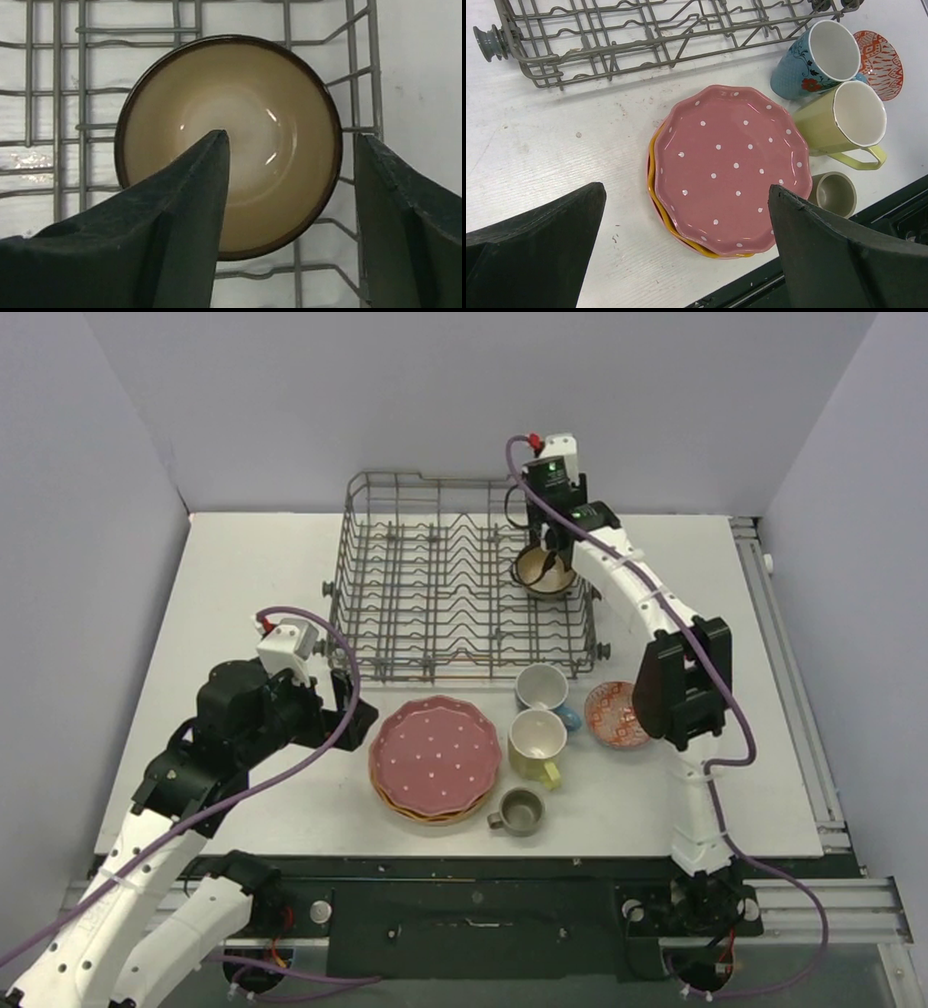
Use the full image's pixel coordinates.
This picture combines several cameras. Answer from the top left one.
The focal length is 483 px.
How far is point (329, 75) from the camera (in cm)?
32.0
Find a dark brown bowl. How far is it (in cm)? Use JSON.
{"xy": [266, 117], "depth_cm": 29.2}
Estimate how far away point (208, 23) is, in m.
0.309
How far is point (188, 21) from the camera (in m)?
0.306
